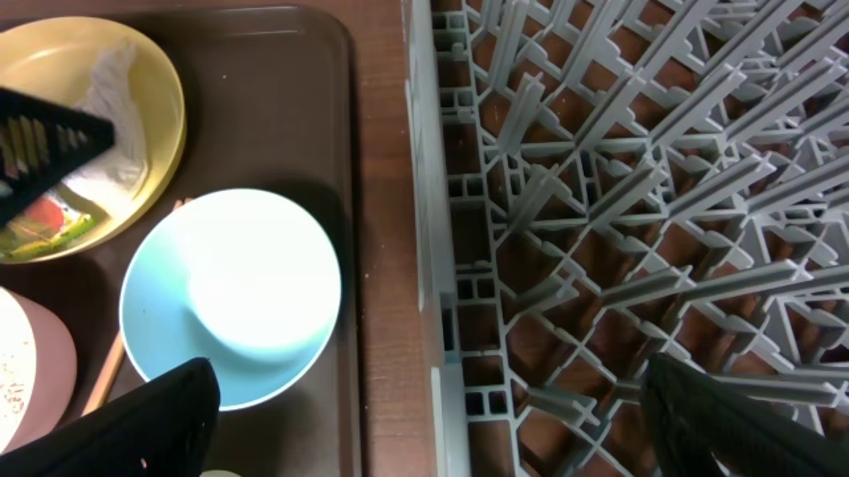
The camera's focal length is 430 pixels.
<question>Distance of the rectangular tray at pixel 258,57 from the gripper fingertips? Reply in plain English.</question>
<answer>Straight-line range from the fingertips to the rectangular tray at pixel 258,57: 31.6 centimeters.</answer>
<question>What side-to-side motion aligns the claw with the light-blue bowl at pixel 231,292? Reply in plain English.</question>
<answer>Taken left-right from the claw, the light-blue bowl at pixel 231,292 is located 12.2 centimeters left.</answer>
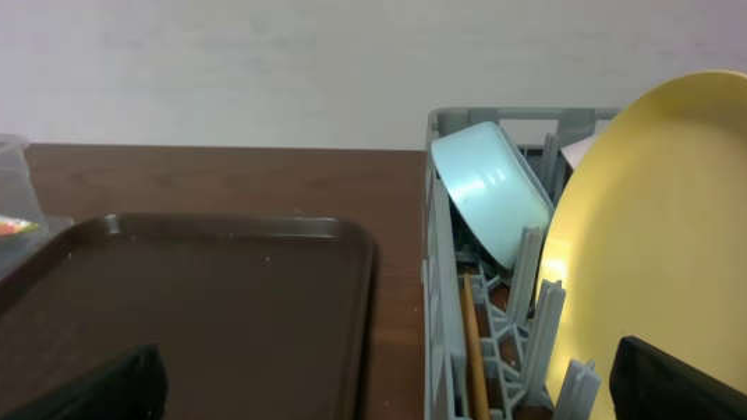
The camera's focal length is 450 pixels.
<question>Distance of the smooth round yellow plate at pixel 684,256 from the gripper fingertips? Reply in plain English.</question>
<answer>Straight-line range from the fingertips to the smooth round yellow plate at pixel 684,256: 20.0 centimeters.</answer>
